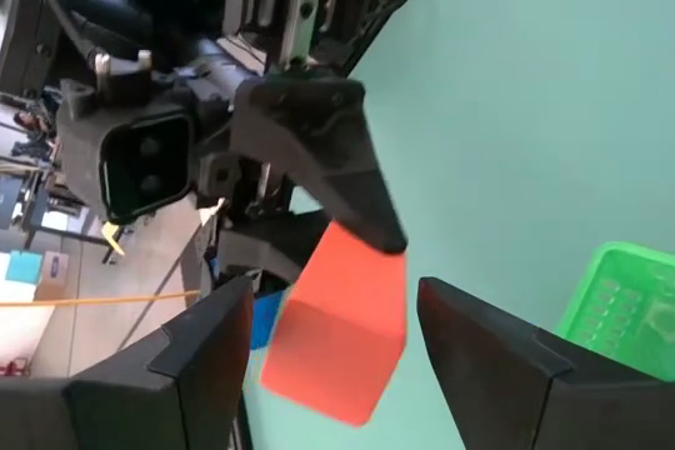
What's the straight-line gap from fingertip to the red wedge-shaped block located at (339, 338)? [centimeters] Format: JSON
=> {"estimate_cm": 1.5}
